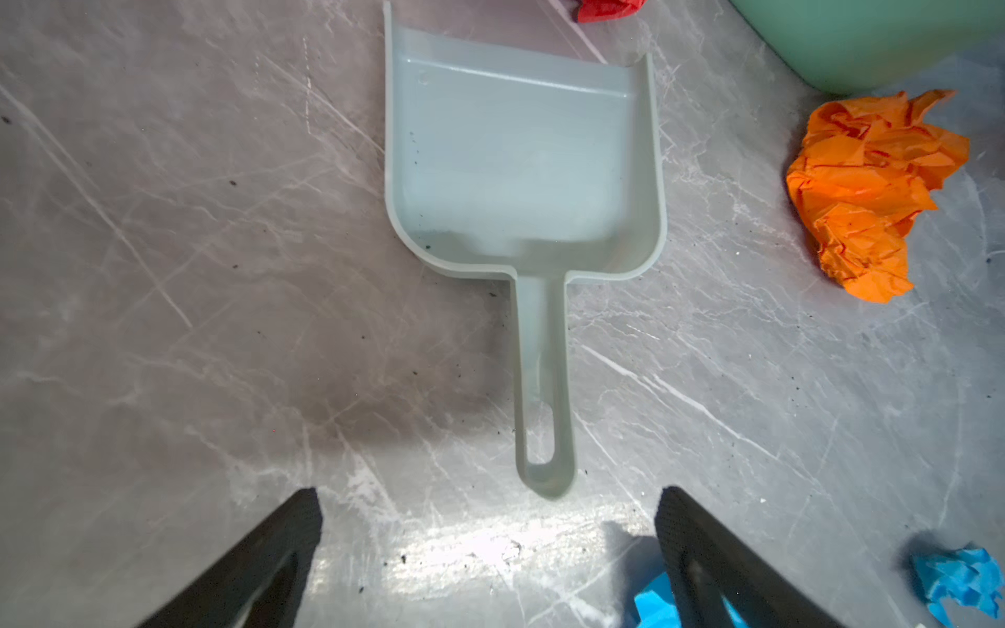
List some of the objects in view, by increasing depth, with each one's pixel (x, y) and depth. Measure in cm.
1. gray dustpan: [540, 174]; 17.2 cm
2. orange crumpled paper: [861, 176]; 18.7 cm

